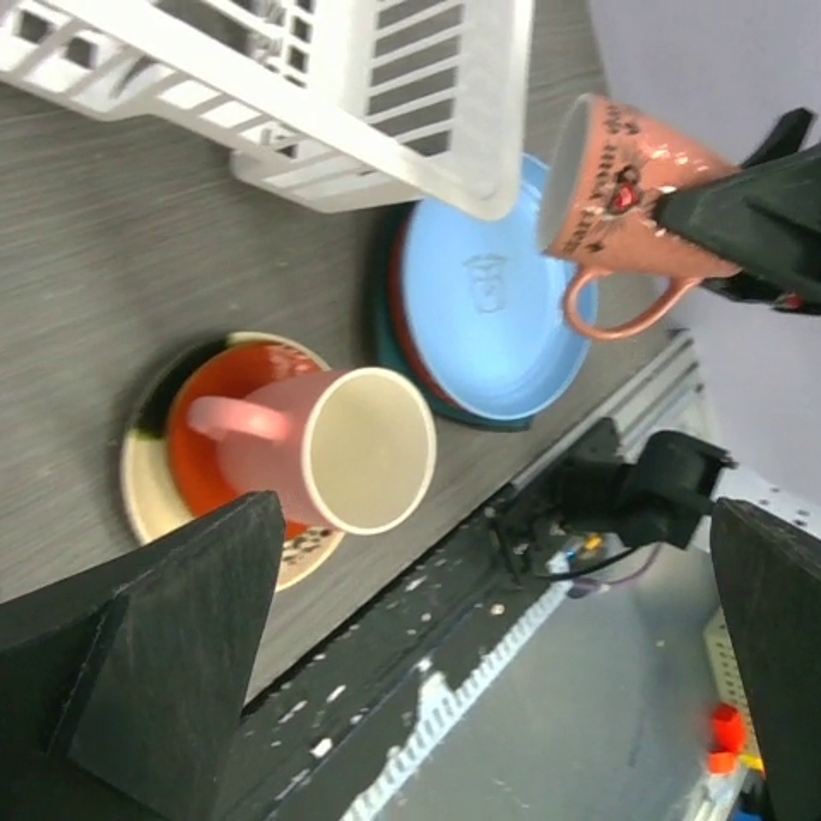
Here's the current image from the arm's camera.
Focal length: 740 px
Prompt: If the image were rotated 180 degrees, which side would the red saucer at (257, 363) be on, left or right?
Response: right

Prompt: Seen through the front of a slide of this image, which side holds the red saucer at (257, 363), right or left?
Response: left

